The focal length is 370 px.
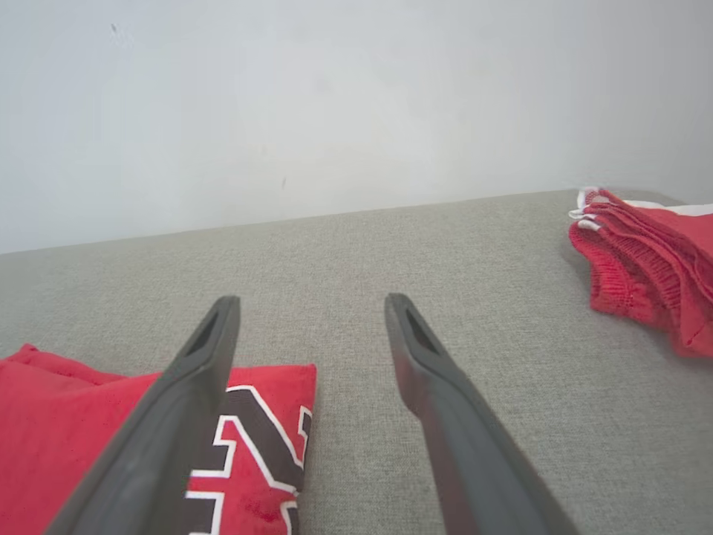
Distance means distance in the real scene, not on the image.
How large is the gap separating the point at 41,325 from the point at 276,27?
0.43m

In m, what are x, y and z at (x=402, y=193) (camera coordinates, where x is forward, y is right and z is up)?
(0.583, 0.070, 0.114)

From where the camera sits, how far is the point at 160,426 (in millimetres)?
60

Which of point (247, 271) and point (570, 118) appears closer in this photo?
point (247, 271)

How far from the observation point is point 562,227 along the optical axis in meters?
0.35

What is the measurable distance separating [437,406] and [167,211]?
62.7 centimetres

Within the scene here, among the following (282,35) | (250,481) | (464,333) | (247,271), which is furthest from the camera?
(282,35)

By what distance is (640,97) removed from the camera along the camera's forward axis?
0.52 meters

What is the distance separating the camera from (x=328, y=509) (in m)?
0.16

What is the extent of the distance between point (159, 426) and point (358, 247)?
295 mm

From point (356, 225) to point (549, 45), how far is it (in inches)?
13.49

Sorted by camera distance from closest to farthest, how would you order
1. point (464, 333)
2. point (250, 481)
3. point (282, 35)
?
1. point (250, 481)
2. point (464, 333)
3. point (282, 35)

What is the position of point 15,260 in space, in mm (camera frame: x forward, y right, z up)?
(406, -418, 10)

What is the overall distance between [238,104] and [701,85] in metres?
0.61

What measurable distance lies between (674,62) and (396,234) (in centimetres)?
44.5

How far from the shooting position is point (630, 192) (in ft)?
1.44

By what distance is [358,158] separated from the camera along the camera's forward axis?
0.56 m

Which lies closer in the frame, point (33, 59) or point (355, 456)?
point (355, 456)

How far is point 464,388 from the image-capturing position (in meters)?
0.08

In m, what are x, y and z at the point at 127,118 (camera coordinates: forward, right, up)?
(0.520, -0.336, 0.219)

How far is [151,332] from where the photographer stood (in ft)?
0.86

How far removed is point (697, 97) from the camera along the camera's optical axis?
51.5 cm
